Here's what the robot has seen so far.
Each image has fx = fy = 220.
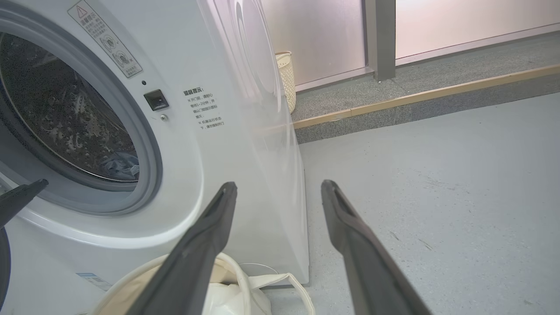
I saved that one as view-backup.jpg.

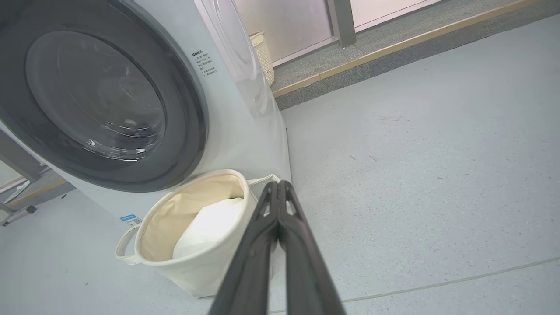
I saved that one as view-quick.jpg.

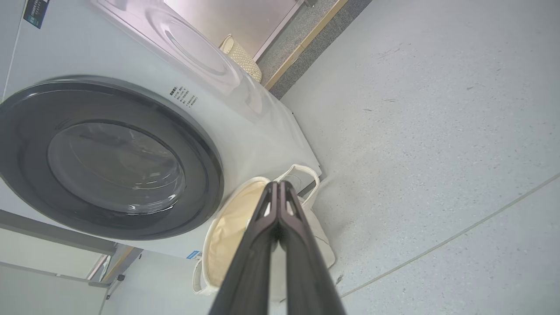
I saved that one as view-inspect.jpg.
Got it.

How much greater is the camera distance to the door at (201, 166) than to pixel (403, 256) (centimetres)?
The door at (201, 166) sits 8.0 cm further back.

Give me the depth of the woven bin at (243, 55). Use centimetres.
Close to 107.0 cm.

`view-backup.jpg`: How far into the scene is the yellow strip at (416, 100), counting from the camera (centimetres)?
The camera is 87.0 cm from the yellow strip at (416, 100).

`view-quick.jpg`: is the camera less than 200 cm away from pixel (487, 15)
yes

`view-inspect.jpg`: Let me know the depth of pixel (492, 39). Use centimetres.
49.5 cm or so.

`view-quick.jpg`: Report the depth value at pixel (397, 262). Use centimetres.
Looks like 45.2 cm.

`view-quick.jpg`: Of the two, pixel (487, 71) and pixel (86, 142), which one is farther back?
That would be pixel (487, 71).

